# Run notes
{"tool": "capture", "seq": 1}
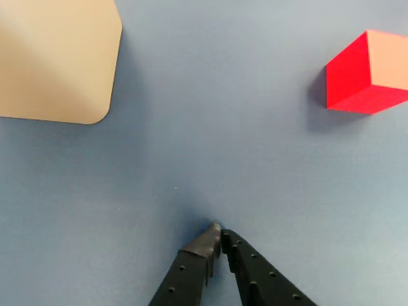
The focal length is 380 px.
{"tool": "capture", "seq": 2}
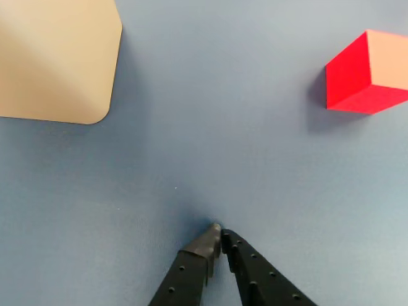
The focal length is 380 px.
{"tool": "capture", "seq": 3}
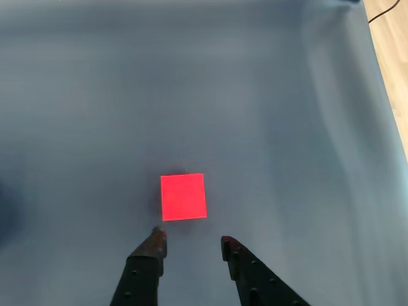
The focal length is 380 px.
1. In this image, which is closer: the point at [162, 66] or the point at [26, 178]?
The point at [26, 178].
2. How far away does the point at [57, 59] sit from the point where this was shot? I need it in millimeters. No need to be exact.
235 millimetres.
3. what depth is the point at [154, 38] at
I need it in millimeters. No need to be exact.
249 millimetres.
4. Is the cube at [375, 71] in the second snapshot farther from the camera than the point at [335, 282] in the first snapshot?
No.
